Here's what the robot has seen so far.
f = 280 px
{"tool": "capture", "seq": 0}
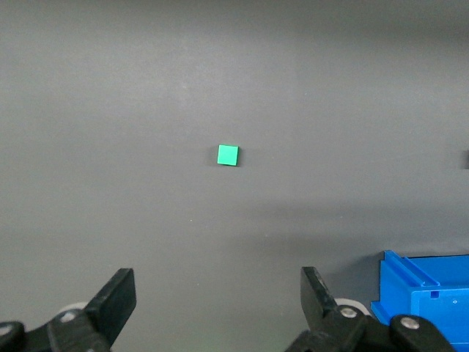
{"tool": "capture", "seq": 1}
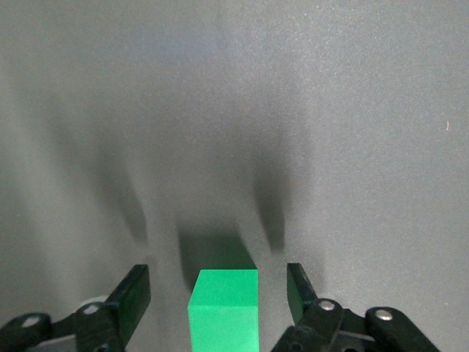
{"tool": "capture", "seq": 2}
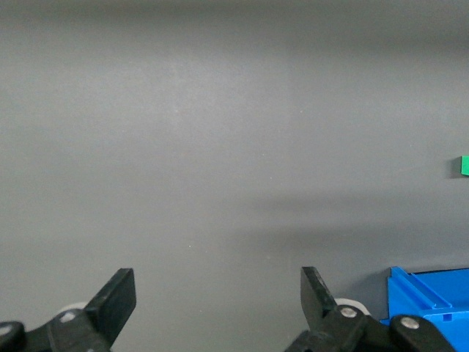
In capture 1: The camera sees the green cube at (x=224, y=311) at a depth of 13.7 cm.
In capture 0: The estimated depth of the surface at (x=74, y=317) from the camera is 10.5 cm.
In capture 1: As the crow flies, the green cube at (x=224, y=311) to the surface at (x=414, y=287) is 11.4 cm.
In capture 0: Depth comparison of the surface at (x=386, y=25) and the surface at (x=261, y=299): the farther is the surface at (x=261, y=299).
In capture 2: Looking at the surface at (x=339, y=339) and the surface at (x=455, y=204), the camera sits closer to the surface at (x=339, y=339).
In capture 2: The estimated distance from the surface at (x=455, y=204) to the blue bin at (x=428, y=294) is 19.4 cm.
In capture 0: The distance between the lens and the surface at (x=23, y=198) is 59.2 cm.
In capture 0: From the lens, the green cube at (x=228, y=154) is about 54.9 cm away.
